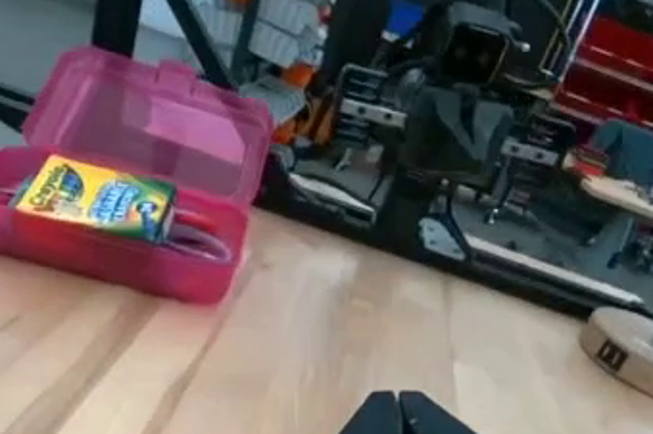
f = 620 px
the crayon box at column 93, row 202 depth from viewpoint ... 46.2 cm
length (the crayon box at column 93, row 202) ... 10.6 cm
